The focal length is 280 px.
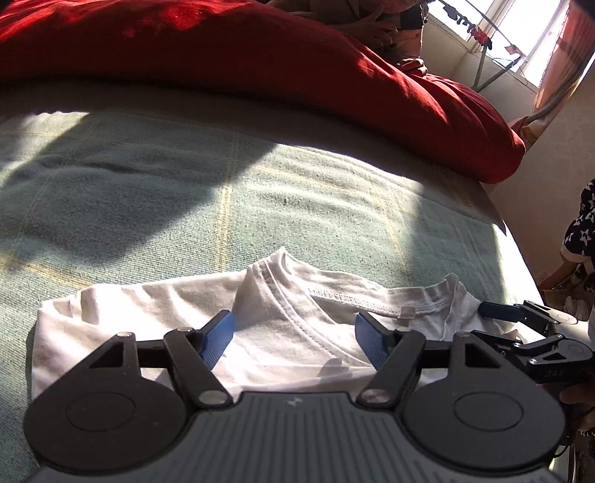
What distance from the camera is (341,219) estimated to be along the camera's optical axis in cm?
24.7

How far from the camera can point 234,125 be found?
284mm

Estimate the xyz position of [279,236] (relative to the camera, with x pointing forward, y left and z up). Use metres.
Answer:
(0.207, 0.011, 0.011)

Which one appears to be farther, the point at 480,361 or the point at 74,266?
the point at 74,266

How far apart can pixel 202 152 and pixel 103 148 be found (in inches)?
3.88

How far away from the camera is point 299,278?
18.3 cm

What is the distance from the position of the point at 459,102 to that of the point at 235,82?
0.438 meters

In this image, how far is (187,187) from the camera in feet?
0.674

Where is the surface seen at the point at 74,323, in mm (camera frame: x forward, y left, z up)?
(105, 112, -37)

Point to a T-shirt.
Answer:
(179, 320)

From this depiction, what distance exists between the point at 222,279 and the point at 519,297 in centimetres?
42.9

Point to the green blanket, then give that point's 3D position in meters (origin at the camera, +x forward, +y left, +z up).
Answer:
[186,193], at (0.201, 0.084, 0.044)

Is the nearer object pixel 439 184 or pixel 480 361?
pixel 480 361

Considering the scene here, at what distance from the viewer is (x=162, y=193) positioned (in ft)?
0.634

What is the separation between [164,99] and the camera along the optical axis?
0.907ft

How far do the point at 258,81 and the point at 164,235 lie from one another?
0.864 ft

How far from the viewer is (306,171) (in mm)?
273

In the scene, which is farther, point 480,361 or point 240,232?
point 240,232

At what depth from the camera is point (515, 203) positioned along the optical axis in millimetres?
1214
